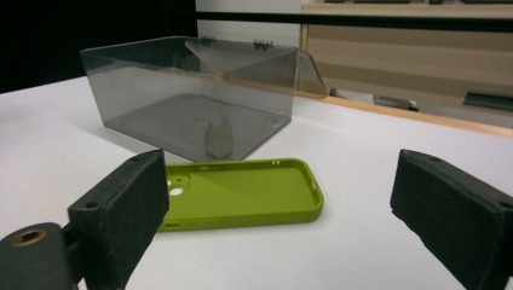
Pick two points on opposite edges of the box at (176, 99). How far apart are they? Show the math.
True span ≈ 25.3 cm
Edge pixels: (94, 99), (292, 99)
Span in the image = 292 - 94 = 198 px
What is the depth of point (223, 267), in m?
0.17
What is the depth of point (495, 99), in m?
1.12
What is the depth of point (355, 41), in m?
1.32
